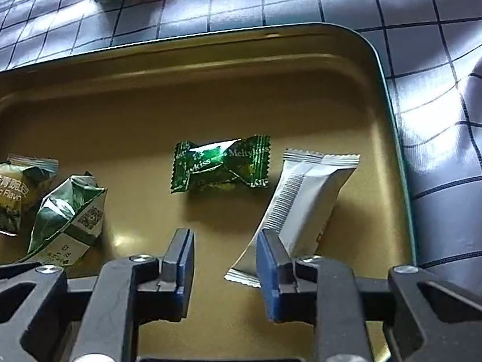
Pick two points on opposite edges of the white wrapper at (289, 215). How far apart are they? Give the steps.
True size ≈ 3.0 cm
Opposite edges: (268, 205), (323, 232)
Size in pixels = √((323 - 268)² + (232 - 205)²) = 61 px
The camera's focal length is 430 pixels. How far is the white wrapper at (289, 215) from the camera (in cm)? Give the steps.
Depth = focal length × true size / size in pixels = 430 × 3.0 / 61 = 21.1 cm
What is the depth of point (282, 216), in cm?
19.6
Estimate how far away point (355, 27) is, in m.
0.271
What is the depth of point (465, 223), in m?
0.170
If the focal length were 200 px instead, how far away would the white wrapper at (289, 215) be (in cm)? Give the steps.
Depth = focal length × true size / size in pixels = 200 × 3.0 / 61 = 9.8 cm
